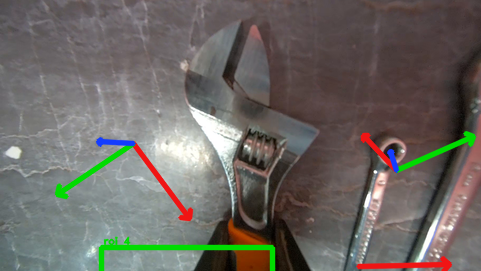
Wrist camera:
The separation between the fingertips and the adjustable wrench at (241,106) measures 6.3 cm.
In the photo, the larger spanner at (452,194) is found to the right of the gripper.
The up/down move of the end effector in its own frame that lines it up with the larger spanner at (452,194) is 2.4 cm up.
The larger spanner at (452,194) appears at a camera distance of 8.6 cm.
